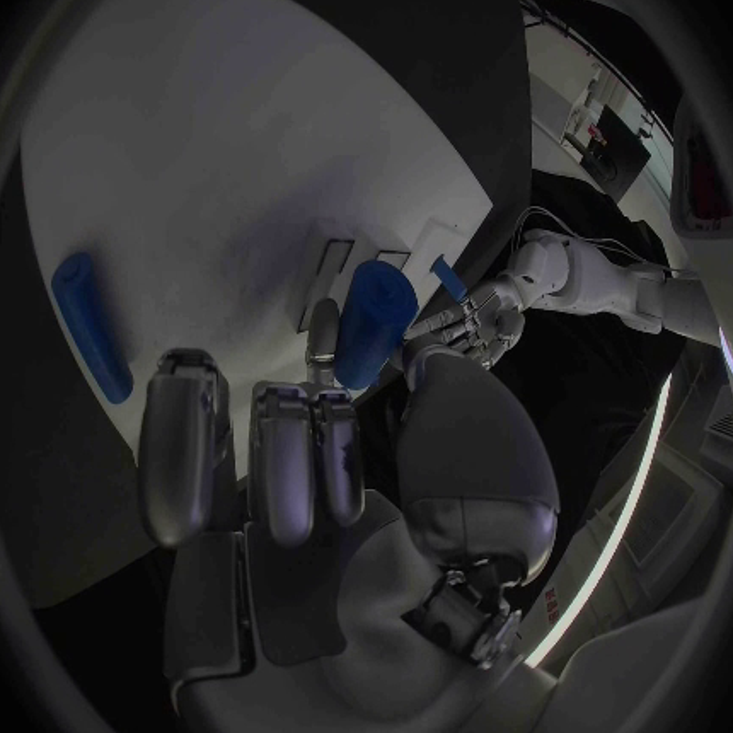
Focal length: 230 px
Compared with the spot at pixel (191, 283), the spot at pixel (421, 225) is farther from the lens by 86 mm.
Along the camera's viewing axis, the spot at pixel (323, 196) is 86 mm out.
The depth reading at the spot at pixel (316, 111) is 58 mm.
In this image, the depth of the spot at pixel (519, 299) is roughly 320 mm.
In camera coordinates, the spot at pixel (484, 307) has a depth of 325 mm.
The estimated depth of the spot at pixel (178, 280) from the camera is 63 mm.
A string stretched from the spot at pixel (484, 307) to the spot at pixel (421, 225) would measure 223 mm.
